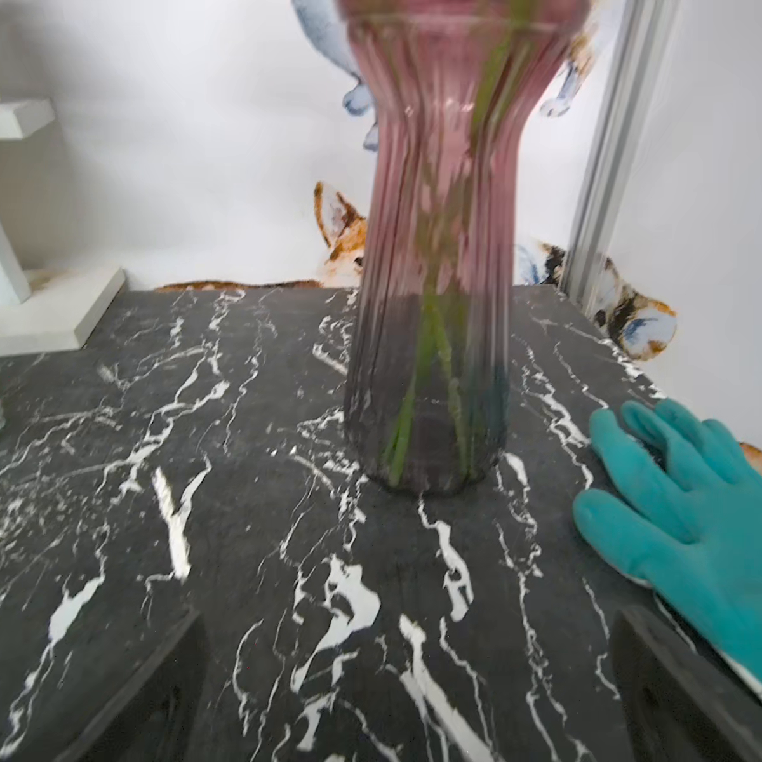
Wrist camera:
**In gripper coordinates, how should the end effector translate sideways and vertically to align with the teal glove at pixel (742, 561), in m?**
Right 0.162 m and down 0.077 m.

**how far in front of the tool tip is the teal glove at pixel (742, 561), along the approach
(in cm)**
9.0 cm.

